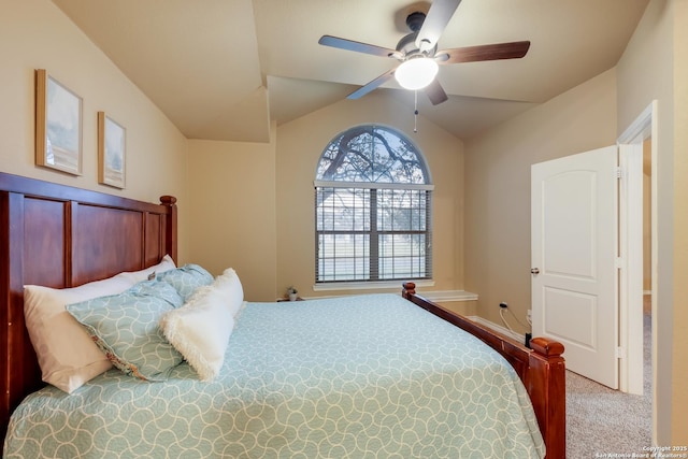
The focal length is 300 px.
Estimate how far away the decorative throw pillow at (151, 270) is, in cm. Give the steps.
Edges: (119, 275), (169, 255)
True size ≈ 34.4 cm
Size in the image = √((169 − 119)² + (275 − 255)²) = 54 px
Depth = focal length × true size / size in the image = 300 × 34.4 / 54 = 191.1 cm
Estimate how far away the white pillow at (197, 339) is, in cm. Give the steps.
Edges: (167, 313), (218, 373)
True size ≈ 31.2 cm
Size in the image = √((218 − 167)² + (373 − 313)²) = 79 px
Depth = focal length × true size / size in the image = 300 × 31.2 / 79 = 118.5 cm
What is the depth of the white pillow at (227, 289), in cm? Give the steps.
Edges: (215, 277), (239, 312)
True size ≈ 27.0 cm
Size in the image = √((239 − 215)² + (312 − 277)²) = 42 px
Depth = focal length × true size / size in the image = 300 × 27.0 / 42 = 192.9 cm
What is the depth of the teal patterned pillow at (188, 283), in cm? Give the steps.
Edges: (155, 278), (214, 279)
True size ≈ 35.8 cm
Size in the image = √((214 − 155)² + (279 − 278)²) = 59 px
Depth = focal length × true size / size in the image = 300 × 35.8 / 59 = 182.0 cm
